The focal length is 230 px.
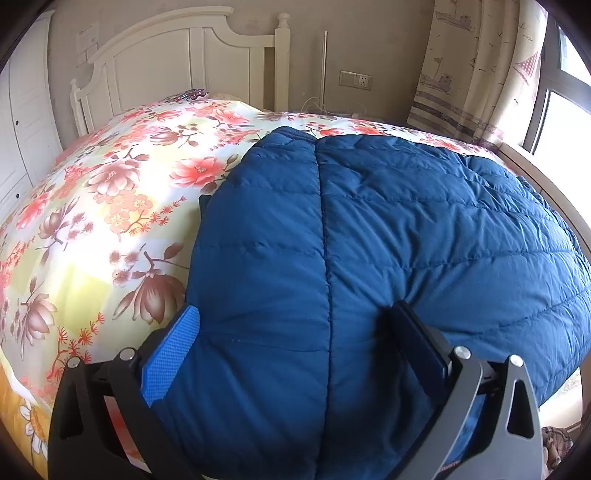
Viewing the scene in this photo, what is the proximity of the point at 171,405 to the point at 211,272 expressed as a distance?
0.242ft

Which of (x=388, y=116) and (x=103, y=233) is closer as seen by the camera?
(x=103, y=233)

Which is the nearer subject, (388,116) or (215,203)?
(215,203)

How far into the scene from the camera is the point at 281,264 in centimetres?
11.5

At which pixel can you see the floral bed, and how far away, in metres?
(110, 221), 0.172 metres

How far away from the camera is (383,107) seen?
103.6 cm

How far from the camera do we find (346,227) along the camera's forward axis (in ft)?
0.429

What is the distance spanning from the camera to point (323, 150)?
0.208 metres

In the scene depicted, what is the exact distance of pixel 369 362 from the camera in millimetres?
89

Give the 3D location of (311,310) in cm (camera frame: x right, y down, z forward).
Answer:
(0.7, 3.0, 10.0)

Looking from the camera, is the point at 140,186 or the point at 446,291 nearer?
the point at 446,291

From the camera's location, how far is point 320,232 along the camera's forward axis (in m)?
0.130

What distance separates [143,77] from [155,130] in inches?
44.36

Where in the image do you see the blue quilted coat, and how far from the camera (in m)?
(369, 240), 0.125 m

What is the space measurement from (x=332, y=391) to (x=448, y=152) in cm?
28.7

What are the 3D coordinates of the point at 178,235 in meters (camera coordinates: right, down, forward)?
(-0.106, -0.007, 0.190)

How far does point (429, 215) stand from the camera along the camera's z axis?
0.133 meters

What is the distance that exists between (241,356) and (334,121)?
0.489 metres

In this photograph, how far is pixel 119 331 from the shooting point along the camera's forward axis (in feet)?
0.397
